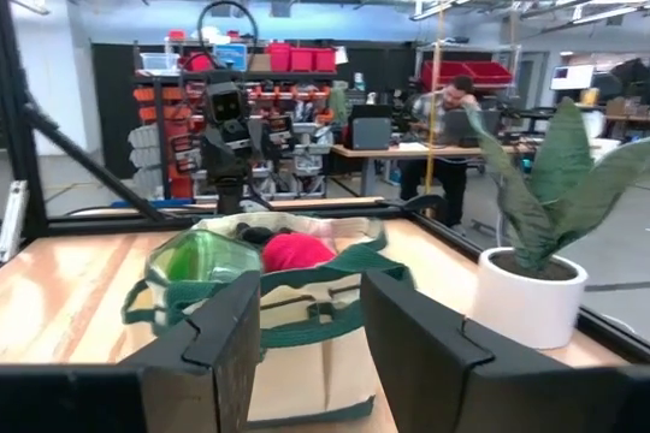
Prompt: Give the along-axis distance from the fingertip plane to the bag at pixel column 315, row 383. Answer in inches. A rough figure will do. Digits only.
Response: 5

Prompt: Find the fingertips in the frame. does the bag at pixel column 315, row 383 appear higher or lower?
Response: lower

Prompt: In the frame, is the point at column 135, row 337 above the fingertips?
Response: no

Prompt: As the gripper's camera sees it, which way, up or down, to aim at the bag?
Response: down

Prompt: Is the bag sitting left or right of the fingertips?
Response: right

